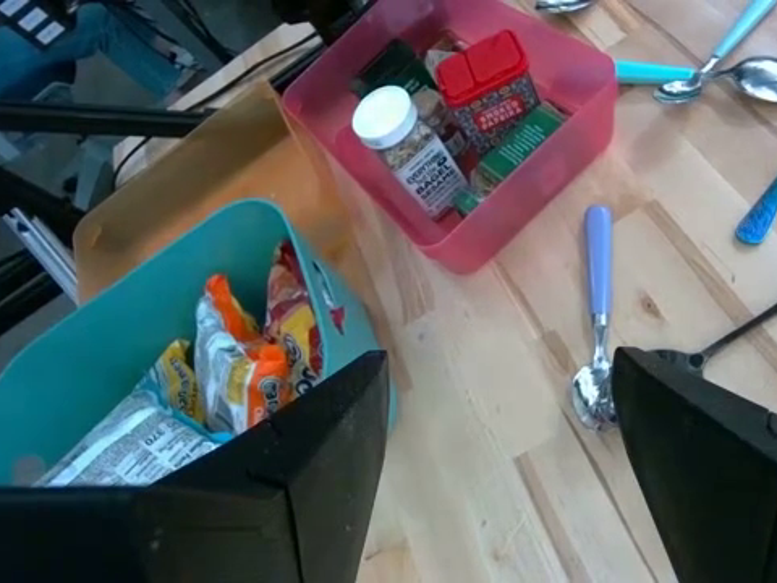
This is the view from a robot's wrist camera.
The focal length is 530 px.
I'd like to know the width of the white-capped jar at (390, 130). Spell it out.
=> Four centimetres
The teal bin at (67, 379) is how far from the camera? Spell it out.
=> Forty-one centimetres
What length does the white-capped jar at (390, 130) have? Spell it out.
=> Ten centimetres
